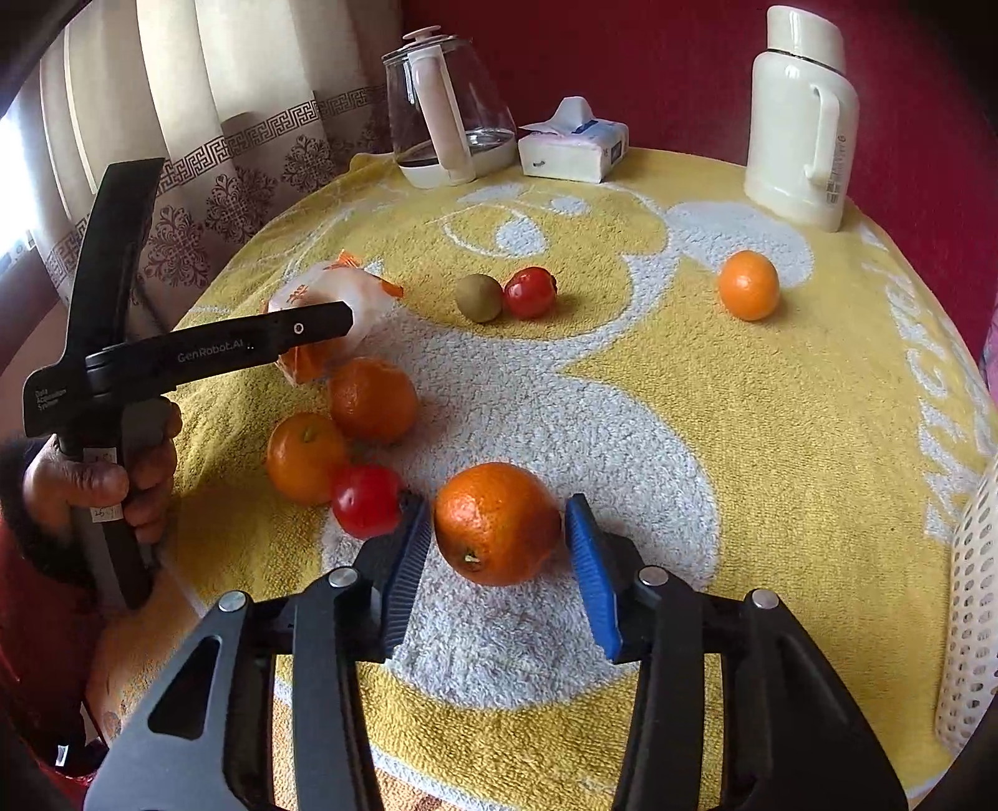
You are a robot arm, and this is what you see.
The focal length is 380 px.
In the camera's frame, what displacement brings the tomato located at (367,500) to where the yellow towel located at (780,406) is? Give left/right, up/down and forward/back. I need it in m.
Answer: right: 0.182 meters; up: 0.033 meters; forward: 0.019 meters
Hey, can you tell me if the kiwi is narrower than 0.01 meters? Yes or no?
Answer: no
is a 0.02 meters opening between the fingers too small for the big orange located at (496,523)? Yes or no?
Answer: yes
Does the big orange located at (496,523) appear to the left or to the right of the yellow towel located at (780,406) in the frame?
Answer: left
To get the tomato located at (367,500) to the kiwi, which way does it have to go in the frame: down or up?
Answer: up
